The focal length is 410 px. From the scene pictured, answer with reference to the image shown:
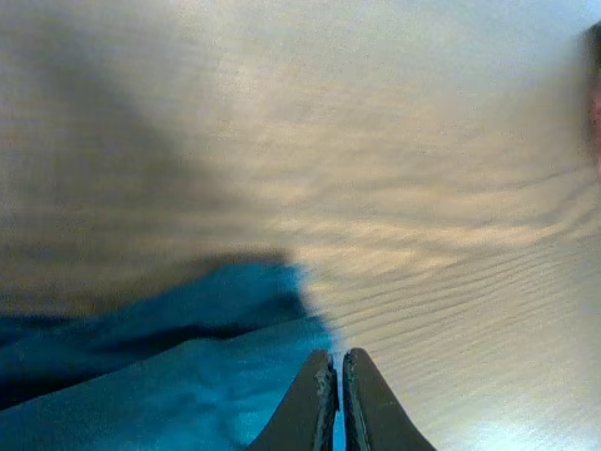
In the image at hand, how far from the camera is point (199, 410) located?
160 millimetres

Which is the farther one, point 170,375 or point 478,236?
point 478,236

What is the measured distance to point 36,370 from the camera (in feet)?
0.460

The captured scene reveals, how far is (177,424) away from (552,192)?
35.8 centimetres

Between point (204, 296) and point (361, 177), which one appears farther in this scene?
point (361, 177)

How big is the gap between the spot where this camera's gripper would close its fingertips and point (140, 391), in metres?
0.089

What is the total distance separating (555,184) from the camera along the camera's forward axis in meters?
0.360

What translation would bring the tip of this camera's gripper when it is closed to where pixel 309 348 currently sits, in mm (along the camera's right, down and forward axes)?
(-4, 24, 95)

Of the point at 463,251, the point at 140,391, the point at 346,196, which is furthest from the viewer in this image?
the point at 463,251

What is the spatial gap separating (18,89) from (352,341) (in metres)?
0.182

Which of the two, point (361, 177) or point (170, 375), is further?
point (361, 177)

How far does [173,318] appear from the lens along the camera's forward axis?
0.539 feet

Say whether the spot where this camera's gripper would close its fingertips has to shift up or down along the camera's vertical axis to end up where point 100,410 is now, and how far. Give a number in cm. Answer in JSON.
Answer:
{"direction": "down", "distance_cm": 2.8}

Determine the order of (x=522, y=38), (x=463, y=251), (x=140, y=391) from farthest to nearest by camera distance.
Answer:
1. (x=522, y=38)
2. (x=463, y=251)
3. (x=140, y=391)

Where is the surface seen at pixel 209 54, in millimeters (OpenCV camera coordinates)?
(-45, -86, 210)

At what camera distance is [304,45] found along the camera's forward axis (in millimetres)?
243

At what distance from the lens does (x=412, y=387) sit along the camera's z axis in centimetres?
22.5

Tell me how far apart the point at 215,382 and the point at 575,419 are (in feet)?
0.957

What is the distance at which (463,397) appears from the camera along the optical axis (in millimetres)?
242

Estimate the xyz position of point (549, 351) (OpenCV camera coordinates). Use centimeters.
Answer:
(19.3, 9.8, 29.7)

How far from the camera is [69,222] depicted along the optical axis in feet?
0.536

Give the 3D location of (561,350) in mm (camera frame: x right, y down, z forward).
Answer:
(210, 100, 306)

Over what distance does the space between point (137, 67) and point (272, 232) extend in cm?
9.7

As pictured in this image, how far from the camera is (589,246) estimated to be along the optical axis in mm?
367

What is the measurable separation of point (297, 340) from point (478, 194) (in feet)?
0.629

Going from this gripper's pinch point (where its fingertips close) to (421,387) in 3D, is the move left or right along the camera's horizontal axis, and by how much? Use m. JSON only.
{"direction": "right", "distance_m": 0.061}

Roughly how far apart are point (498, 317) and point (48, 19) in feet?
0.996
